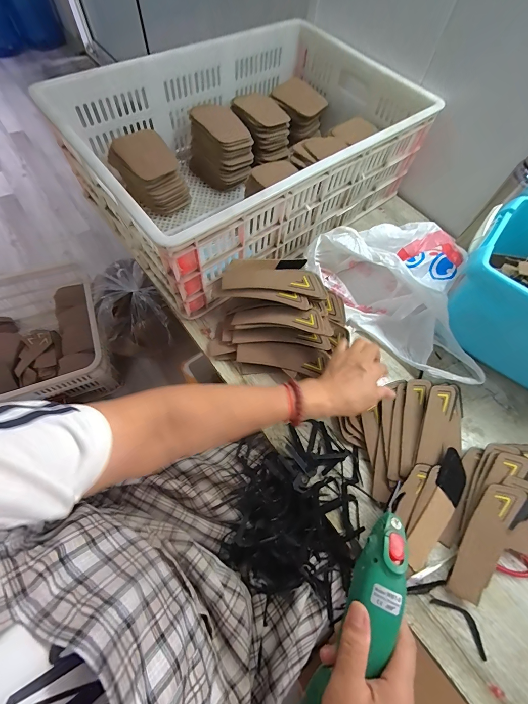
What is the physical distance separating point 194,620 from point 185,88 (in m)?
0.891

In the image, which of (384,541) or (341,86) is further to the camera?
(341,86)

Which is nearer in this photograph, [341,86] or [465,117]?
[465,117]

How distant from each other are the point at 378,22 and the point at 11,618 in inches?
42.01

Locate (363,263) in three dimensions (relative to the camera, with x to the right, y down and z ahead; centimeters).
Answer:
(20.3, -18.0, 60.6)

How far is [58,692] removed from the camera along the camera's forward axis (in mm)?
156

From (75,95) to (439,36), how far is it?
2.168 feet

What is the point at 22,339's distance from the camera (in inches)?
39.87

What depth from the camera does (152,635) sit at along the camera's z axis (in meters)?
0.194

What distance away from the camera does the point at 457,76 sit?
1.876ft

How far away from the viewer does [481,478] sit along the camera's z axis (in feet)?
1.364

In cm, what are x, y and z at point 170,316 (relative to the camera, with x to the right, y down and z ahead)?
(-28.2, -10.6, 89.3)

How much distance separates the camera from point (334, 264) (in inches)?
23.03

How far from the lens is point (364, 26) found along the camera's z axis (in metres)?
0.672

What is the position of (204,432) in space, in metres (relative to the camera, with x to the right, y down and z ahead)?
(-0.065, 0.088, 0.325)

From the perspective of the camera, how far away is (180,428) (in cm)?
30.9

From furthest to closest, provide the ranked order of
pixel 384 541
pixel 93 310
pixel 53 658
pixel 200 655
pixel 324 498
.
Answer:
pixel 93 310 → pixel 324 498 → pixel 384 541 → pixel 200 655 → pixel 53 658

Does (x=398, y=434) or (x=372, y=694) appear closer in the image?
(x=372, y=694)

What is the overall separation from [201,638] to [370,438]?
12.22 inches

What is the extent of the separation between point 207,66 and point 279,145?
0.694 feet

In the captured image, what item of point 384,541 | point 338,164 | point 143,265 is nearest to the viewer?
point 384,541

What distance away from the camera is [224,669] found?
0.286m

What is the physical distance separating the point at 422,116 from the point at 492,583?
745mm
